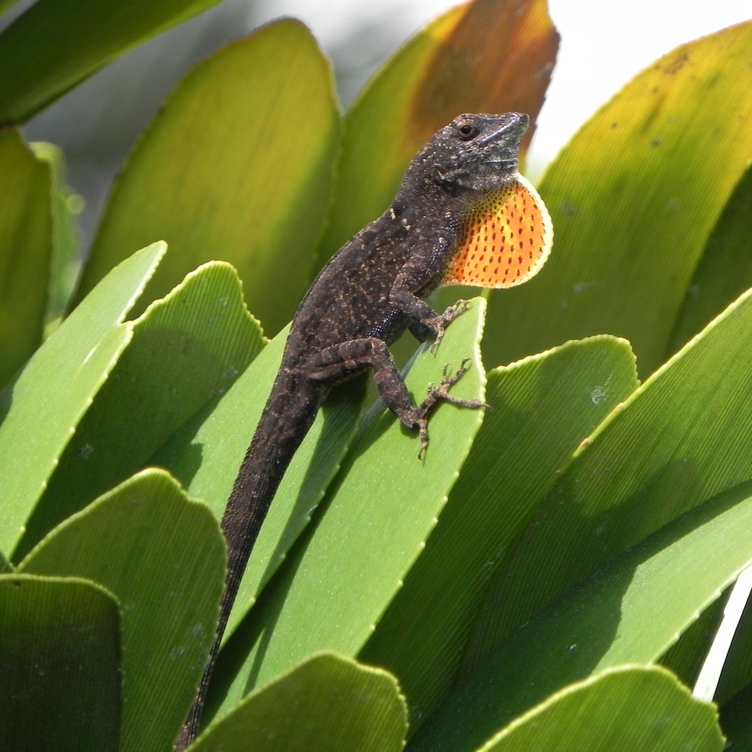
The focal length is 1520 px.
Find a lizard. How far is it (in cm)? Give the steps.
Position in the image: (385, 302)
Edge pixels: (176, 751), (519, 112)
Size in pixels = √((519 − 176)² + (751 − 112)²) = 725 px
Physical size ≈ 15.0 cm
Depth = focal length × physical size ÷ size in pixels = 1520 × 15.0 ÷ 725 = 31.4 cm
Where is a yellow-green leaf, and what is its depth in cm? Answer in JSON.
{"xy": [647, 195], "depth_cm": 26.6}
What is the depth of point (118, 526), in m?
0.199
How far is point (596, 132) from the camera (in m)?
0.265
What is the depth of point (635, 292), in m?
0.268
